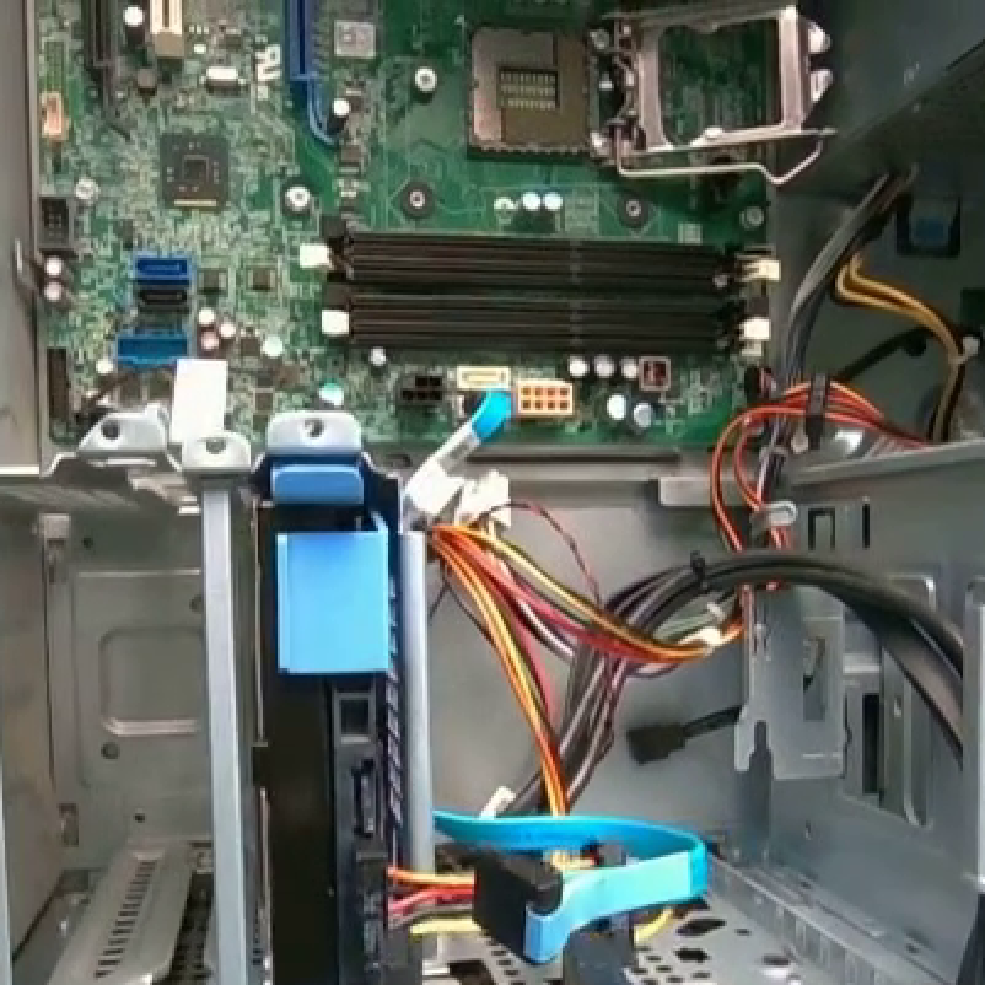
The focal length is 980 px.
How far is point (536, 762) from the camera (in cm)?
34.9
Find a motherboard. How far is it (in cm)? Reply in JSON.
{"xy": [359, 202], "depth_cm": 31.8}
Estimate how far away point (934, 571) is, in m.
0.264
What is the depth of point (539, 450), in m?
0.338
